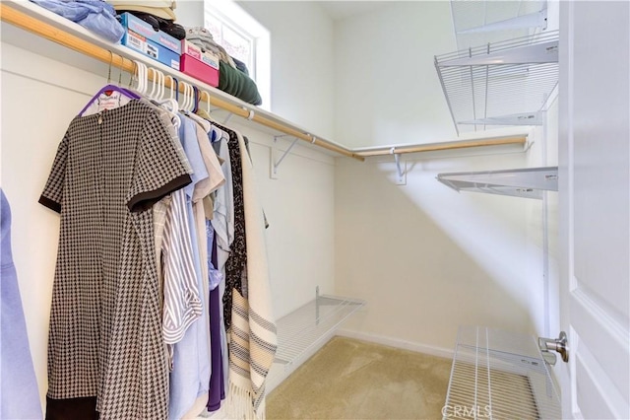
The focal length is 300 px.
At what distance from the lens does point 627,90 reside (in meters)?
0.34

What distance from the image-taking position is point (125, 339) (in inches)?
26.8

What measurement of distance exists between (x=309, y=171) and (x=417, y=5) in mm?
1476

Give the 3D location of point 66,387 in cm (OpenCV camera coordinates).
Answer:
(-63, 45, 76)

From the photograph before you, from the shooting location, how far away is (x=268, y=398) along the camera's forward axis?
171 centimetres

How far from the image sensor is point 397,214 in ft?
7.60

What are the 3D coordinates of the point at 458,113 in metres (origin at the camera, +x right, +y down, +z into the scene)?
(0.74, -0.50, 1.56)

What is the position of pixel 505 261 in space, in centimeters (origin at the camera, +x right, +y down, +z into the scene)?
(128, 35, 201)

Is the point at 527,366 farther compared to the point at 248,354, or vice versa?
the point at 527,366

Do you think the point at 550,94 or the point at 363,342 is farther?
the point at 363,342

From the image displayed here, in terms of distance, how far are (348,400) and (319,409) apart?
18 cm

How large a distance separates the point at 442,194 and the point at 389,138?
0.59 m

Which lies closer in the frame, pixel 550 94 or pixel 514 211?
pixel 550 94

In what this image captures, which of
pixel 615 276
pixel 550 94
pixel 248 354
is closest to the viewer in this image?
pixel 615 276

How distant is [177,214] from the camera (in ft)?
2.39

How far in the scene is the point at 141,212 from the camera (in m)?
0.69

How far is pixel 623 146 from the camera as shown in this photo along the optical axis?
13.7 inches

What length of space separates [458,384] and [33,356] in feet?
6.16

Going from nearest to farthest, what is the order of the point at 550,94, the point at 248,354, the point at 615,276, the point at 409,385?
the point at 615,276 → the point at 248,354 → the point at 550,94 → the point at 409,385

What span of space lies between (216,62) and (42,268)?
0.85 m

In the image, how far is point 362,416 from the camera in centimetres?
156

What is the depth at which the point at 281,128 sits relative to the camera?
148 centimetres

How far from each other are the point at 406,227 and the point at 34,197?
208 centimetres
